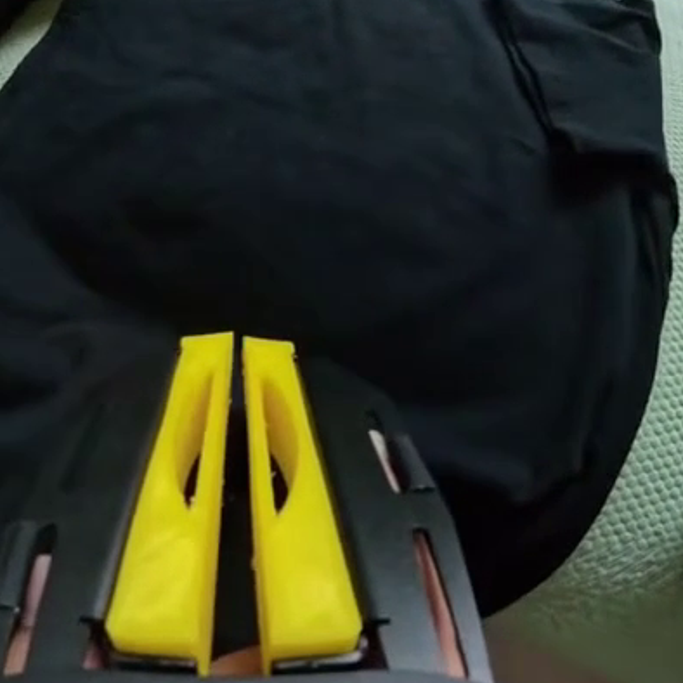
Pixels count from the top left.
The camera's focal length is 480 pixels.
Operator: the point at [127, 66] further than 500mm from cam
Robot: no
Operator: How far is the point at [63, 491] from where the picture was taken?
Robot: I'd estimate 69mm.
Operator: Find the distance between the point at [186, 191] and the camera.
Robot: The depth is 238mm.
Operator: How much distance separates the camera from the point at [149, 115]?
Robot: The point at [149, 115] sits about 249mm away.
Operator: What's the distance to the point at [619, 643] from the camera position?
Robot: I'd estimate 232mm.
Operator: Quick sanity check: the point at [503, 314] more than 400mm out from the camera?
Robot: no
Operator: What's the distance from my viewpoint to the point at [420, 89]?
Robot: Close to 278mm.
